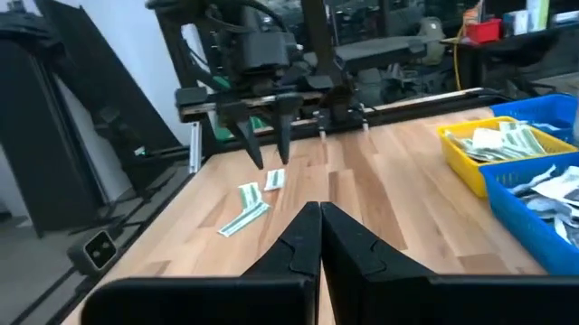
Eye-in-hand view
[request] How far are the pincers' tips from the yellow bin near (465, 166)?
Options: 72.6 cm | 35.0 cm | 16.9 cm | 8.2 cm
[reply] 35.0 cm
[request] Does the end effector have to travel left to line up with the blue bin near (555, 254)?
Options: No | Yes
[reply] No
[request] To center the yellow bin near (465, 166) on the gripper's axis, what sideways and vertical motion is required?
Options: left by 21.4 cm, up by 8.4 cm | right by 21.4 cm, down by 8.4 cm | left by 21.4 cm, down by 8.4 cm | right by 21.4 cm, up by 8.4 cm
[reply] right by 21.4 cm, down by 8.4 cm
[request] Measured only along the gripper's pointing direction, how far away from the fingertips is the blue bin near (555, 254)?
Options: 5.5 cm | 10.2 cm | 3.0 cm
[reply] 10.2 cm
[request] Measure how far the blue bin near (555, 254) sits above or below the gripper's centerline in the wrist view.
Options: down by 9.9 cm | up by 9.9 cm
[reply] down by 9.9 cm
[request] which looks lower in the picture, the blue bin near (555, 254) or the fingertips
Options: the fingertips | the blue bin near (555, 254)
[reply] the blue bin near (555, 254)
